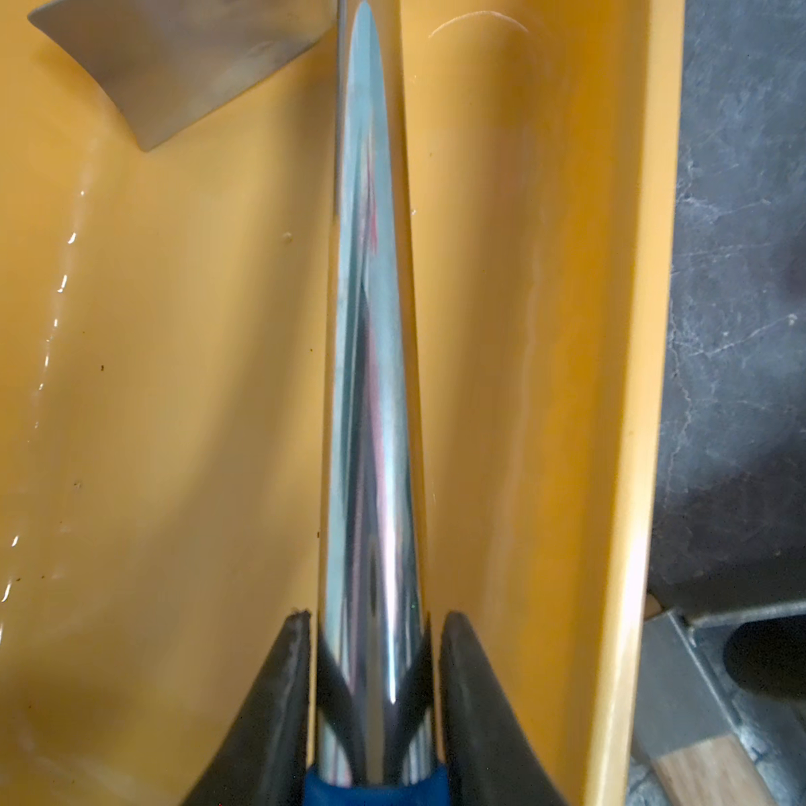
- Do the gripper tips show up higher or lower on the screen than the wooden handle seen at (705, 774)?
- Higher
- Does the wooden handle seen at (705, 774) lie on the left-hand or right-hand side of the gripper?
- Right
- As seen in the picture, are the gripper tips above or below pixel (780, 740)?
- Above
